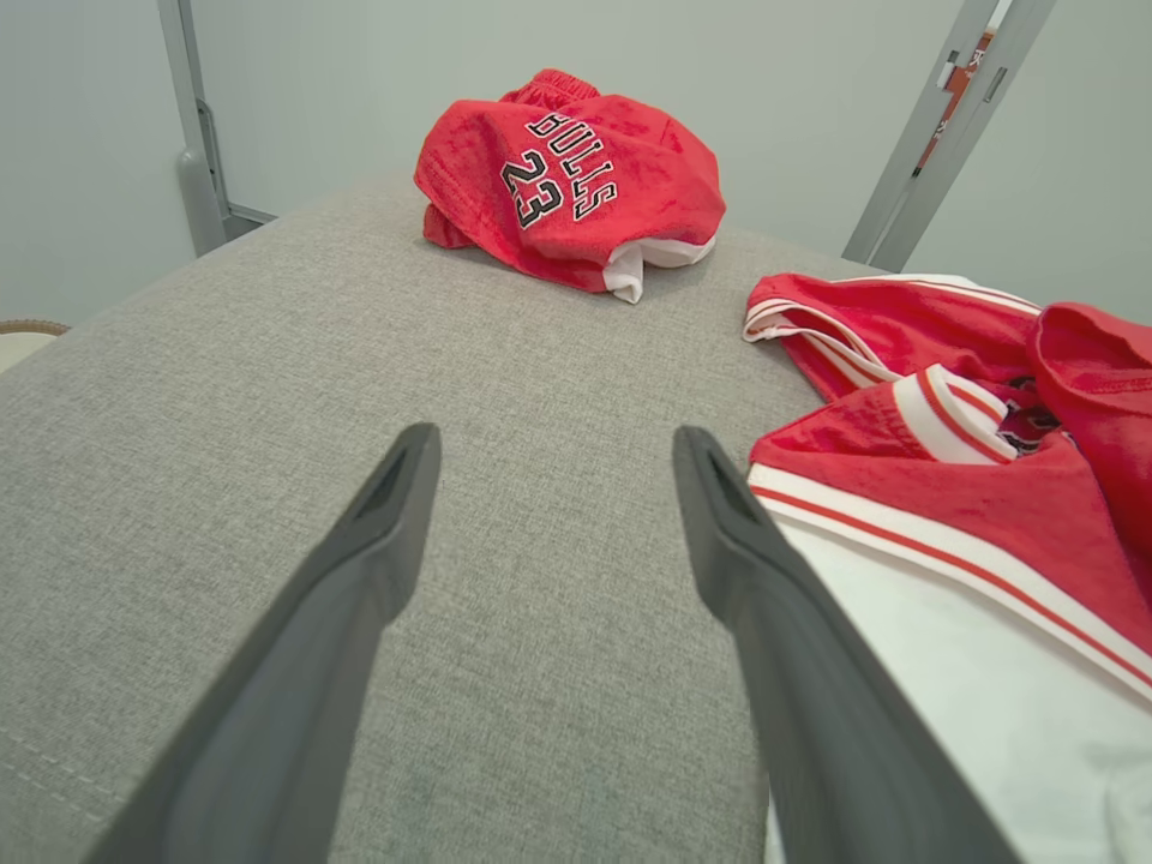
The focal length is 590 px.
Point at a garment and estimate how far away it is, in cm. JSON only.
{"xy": [568, 178], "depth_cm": 31.3}
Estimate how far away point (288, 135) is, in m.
0.89
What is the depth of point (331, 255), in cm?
33.8
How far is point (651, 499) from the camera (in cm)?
22.4
